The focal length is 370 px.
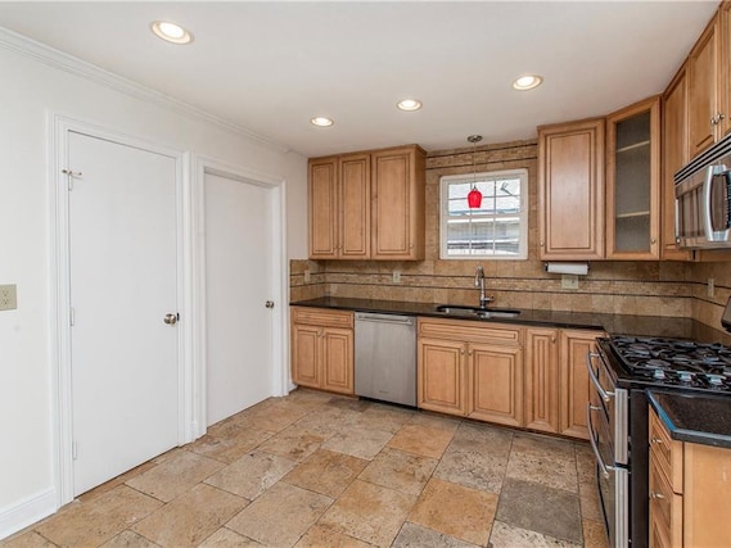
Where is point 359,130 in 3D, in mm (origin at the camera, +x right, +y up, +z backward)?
(-48, 1188, -3077)

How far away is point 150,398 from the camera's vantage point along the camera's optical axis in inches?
101

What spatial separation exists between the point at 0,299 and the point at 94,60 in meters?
1.33

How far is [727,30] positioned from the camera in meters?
1.45

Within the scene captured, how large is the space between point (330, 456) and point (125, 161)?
2.32 metres

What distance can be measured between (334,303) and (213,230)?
51.2 inches

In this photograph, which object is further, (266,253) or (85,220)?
(266,253)

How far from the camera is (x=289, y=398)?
3634 mm

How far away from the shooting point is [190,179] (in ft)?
9.00

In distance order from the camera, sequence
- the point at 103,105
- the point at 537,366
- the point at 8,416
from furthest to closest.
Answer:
the point at 537,366 > the point at 103,105 > the point at 8,416

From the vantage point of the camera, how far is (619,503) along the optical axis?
1.45 meters

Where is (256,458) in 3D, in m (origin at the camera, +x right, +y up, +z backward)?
(-0.73, -1.24, -2.54)

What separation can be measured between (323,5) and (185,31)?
693 mm

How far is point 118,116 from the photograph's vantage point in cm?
232

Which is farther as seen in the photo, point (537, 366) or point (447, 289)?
point (447, 289)

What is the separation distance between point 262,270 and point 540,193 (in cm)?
251

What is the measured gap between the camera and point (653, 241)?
7.75 feet

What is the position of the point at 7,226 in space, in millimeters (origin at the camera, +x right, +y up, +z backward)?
(-1733, 231, -1884)

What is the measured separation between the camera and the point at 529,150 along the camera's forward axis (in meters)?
3.23

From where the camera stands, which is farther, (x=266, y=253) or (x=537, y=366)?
(x=266, y=253)

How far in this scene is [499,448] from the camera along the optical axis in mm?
2603

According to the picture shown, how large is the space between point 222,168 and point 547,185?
2.55m

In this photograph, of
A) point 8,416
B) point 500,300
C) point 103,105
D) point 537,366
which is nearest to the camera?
point 8,416
